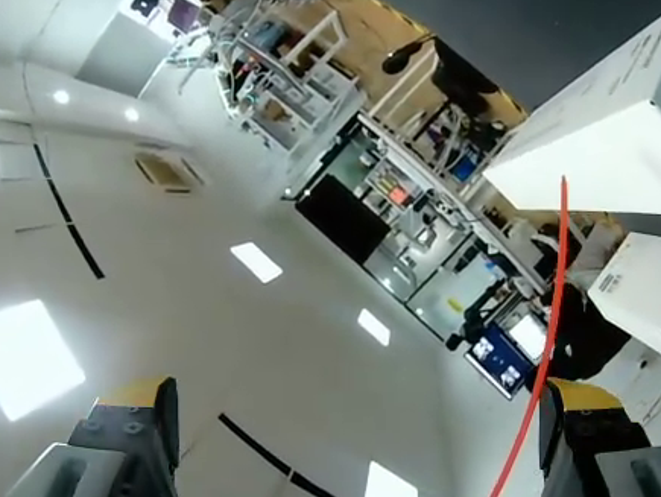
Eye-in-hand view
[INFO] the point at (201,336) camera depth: 2.29 metres.
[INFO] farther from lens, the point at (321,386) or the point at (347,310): The point at (347,310).
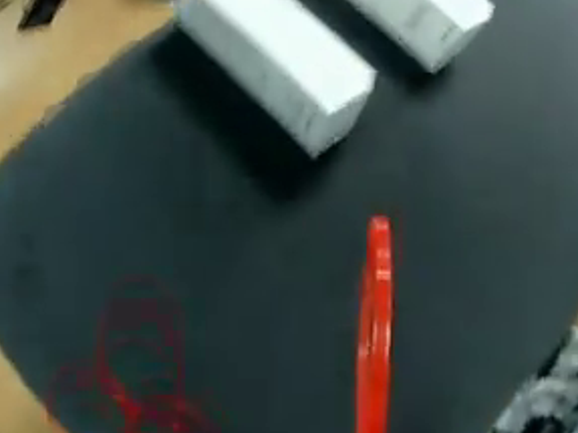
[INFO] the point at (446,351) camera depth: 0.45 metres.
